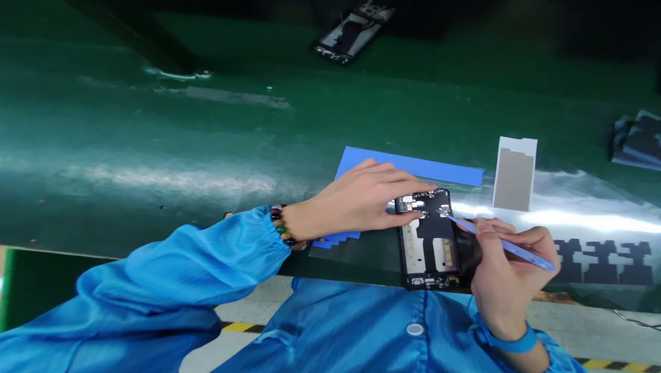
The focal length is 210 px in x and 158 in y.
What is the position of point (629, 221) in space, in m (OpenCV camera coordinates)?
(0.420, 0.066, 0.226)

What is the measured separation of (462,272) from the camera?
0.809 feet

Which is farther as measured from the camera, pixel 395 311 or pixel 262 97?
pixel 262 97

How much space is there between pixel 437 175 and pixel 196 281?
30.9 cm

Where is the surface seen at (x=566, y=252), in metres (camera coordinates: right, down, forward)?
(0.318, 0.119, 0.233)

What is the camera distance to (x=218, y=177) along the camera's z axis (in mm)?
331

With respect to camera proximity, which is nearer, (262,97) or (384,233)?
(384,233)

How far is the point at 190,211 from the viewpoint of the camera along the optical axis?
329mm

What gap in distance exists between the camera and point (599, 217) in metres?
0.233

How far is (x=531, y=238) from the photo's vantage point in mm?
180

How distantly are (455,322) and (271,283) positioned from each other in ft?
3.209

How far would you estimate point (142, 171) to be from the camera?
13.77 inches

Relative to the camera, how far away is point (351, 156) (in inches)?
12.00

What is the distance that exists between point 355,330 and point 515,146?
0.377 metres

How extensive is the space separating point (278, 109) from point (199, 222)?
9.22 inches

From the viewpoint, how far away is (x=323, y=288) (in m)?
0.399

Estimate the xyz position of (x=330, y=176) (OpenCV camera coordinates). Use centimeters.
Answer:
(0.2, -1.8, 30.5)

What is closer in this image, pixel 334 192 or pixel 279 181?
pixel 334 192

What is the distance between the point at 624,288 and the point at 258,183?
533mm

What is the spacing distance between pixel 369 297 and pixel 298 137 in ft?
1.044

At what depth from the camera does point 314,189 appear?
0.307 m
